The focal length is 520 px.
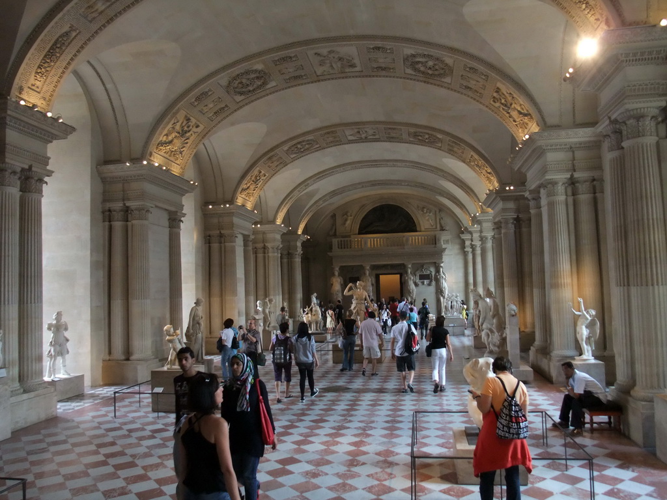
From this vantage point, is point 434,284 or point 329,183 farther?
point 434,284

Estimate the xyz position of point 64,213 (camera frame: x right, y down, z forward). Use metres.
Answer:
(-6.65, -0.91, 12.96)

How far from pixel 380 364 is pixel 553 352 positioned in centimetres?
490

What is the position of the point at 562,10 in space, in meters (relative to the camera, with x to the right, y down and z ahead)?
(3.76, -3.93, 8.61)

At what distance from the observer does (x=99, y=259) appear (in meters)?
13.2

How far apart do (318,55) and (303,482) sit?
10772mm

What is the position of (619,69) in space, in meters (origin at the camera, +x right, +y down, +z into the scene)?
(3.90, -2.46, 7.16)

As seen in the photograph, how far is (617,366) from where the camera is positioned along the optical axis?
780 centimetres

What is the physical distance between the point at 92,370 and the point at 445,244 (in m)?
25.5

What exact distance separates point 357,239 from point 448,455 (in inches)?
1097

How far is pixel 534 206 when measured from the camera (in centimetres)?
1380

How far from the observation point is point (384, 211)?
35094 mm

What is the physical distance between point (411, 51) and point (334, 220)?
22.6 m

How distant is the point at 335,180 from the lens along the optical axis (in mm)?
27406

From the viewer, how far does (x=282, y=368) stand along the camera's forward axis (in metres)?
9.89

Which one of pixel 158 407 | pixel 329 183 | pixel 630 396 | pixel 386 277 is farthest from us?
pixel 386 277

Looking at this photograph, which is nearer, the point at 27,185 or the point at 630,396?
the point at 630,396

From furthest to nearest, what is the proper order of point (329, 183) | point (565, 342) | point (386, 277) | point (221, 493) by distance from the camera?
point (386, 277)
point (329, 183)
point (565, 342)
point (221, 493)

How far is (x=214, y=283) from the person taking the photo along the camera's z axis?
19.8 m

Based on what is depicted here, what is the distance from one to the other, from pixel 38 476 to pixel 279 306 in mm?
18818

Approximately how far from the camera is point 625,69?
7.06 metres

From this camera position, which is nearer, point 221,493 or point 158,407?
point 221,493

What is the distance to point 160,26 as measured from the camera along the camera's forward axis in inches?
436
